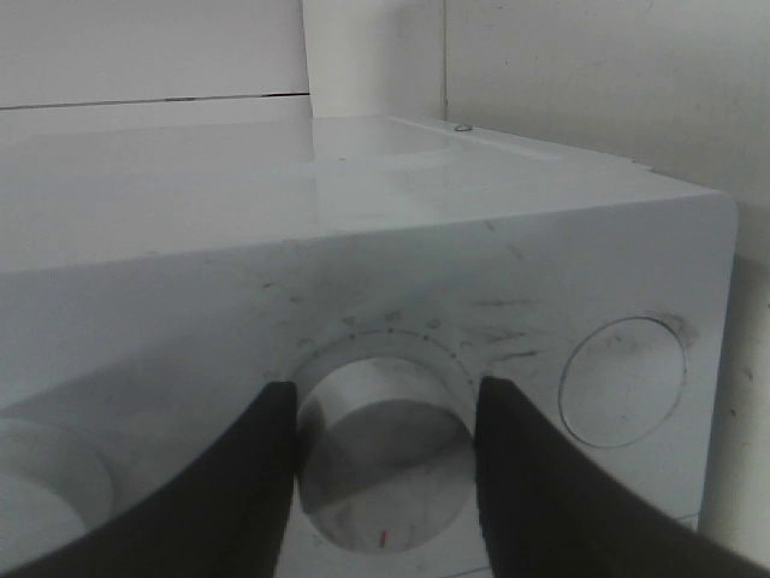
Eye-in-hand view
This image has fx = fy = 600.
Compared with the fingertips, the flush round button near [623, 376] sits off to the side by 60mm to the right.
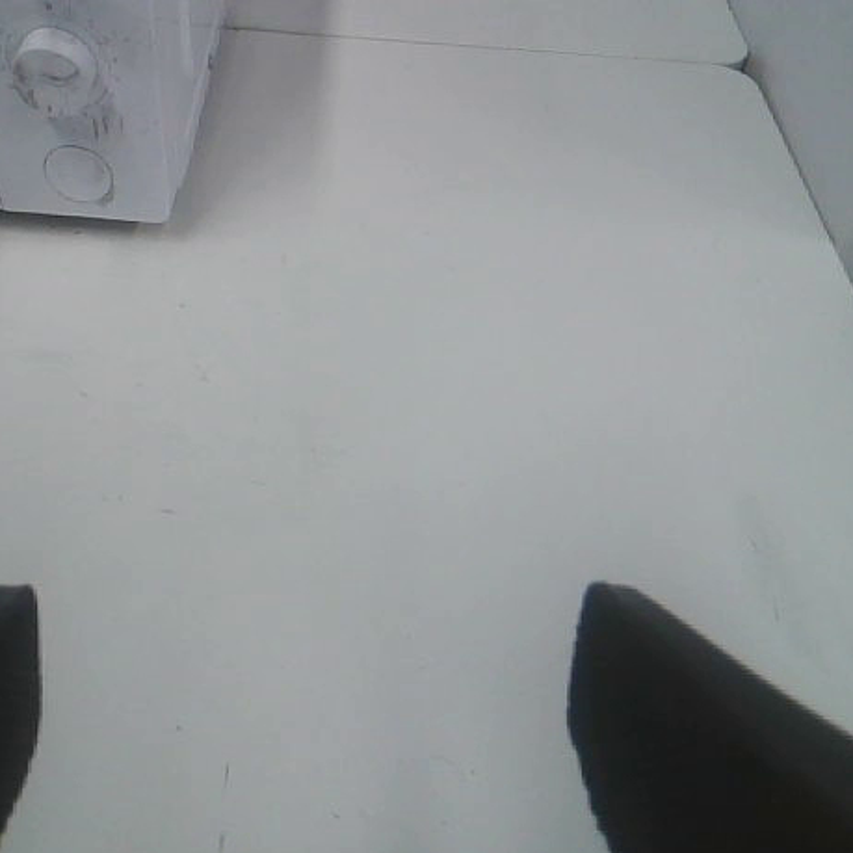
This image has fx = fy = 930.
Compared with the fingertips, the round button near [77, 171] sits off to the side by 115mm to the left.
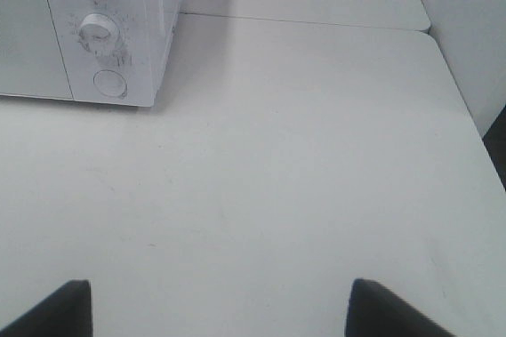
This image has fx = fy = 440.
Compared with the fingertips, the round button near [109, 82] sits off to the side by 114mm to the left.
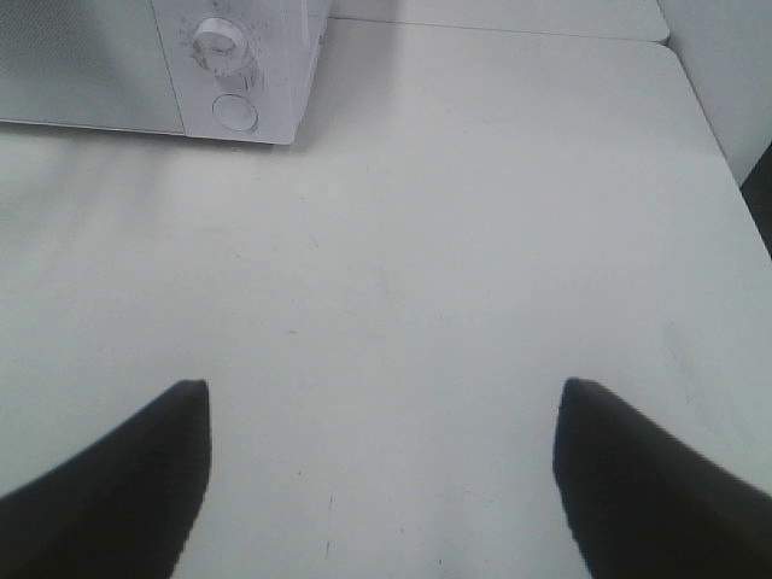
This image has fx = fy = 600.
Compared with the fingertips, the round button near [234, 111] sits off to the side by 115mm to the left.
